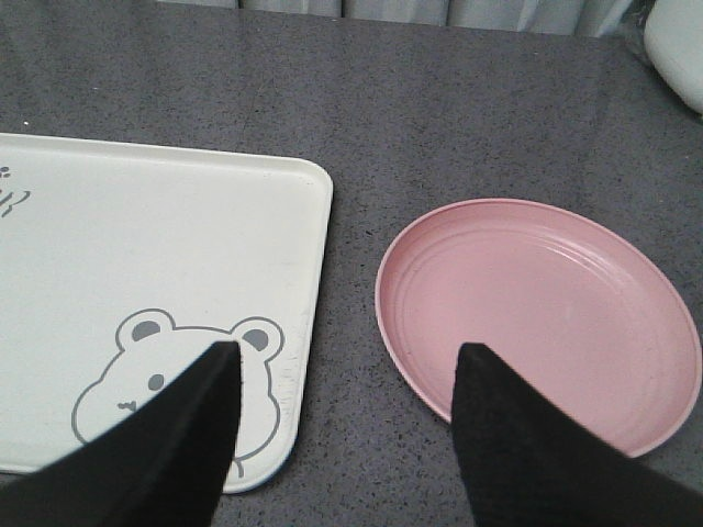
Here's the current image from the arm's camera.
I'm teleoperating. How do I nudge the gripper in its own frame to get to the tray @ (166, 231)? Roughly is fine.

left: 13 cm, down: 6 cm, forward: 28 cm

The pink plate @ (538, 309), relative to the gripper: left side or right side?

right

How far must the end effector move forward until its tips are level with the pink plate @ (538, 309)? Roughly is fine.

roughly 23 cm

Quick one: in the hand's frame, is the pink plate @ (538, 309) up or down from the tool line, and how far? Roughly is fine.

down: 10 cm

